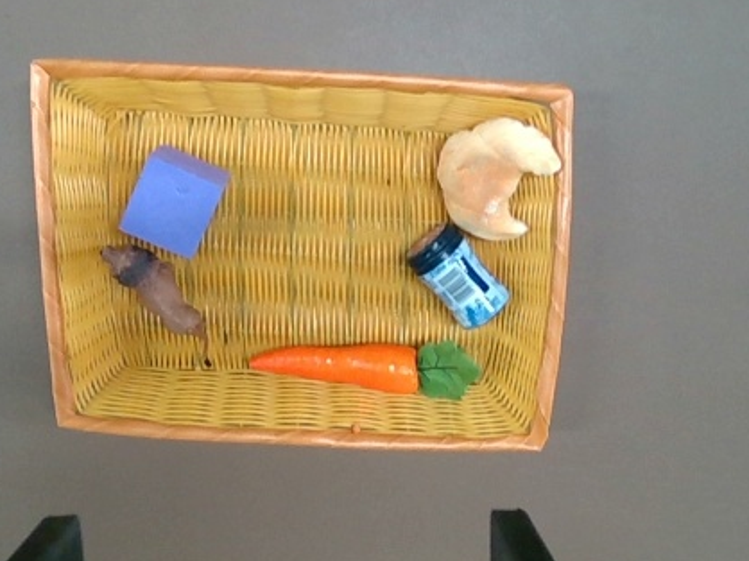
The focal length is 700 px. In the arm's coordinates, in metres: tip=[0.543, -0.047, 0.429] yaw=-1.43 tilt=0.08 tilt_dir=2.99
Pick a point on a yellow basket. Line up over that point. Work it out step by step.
Yellow basket: pixel (328, 155)
Going straight down, the gripper lands at: (328, 245)
Gap right in the picture ≈ 0.001 m
Gap up in the picture ≈ 0.075 m
Picture right, in the arm's axes = (cos(yaw), sin(yaw)) = (cos(-1.43), sin(-1.43)) = (0.140, -0.990)
Picture up, in the arm's axes = (-sin(yaw), cos(yaw)) = (0.990, 0.140)
Move = gap right · picture right + gap up · picture up = 0.001 · (0.140, -0.990) + 0.075 · (0.990, 0.140) = (0.074, 0.010) m
Target = tip + move = (0.543, -0.047) + (0.074, 0.010) = (0.617, -0.037) m
Distance to move = √(0.074² + 0.010²) = 0.075 m
Already lined up (within 0.02 m)? 0.075 ≥ 0.02, so no
